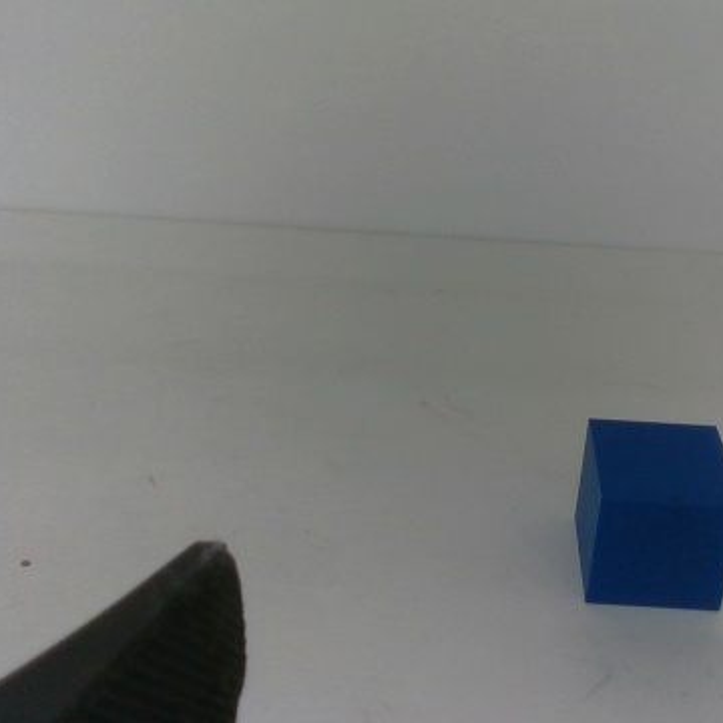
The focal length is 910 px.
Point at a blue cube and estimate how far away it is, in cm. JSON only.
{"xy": [655, 511], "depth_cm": 31.7}
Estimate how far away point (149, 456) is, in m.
0.40
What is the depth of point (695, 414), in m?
0.47
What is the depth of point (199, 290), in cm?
54.8
